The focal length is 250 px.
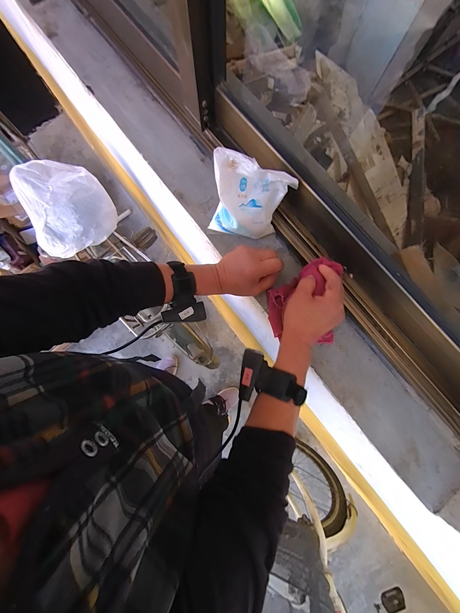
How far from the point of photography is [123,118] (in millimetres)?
493

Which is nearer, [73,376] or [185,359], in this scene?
[73,376]

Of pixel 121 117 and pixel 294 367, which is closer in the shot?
pixel 294 367

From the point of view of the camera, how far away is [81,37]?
0.528m

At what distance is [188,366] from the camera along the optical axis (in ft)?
4.254

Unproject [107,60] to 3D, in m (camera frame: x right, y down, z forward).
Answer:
(-0.254, -0.508, 0.514)

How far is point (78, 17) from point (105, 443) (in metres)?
0.836

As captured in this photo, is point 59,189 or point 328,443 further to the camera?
point 328,443

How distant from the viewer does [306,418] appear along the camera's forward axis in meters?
1.272

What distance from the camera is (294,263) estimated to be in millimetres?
450

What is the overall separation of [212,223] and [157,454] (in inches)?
14.04

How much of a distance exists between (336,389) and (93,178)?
0.794m

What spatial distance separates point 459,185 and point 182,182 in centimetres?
202.6

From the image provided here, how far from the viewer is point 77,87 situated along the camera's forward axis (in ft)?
3.274

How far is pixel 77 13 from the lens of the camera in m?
0.536

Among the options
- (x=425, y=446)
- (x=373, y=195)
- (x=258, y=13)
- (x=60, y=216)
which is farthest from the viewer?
(x=258, y=13)

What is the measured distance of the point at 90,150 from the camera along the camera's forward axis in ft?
5.153

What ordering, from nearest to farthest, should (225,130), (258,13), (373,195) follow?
(225,130)
(373,195)
(258,13)

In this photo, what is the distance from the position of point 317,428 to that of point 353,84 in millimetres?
1574

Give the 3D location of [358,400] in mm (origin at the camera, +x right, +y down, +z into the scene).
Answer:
(209, 153, 405)

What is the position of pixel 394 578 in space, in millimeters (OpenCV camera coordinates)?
(763, 1268, 1156)

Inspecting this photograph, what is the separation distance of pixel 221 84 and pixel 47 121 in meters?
1.899

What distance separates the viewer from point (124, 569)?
0.158m
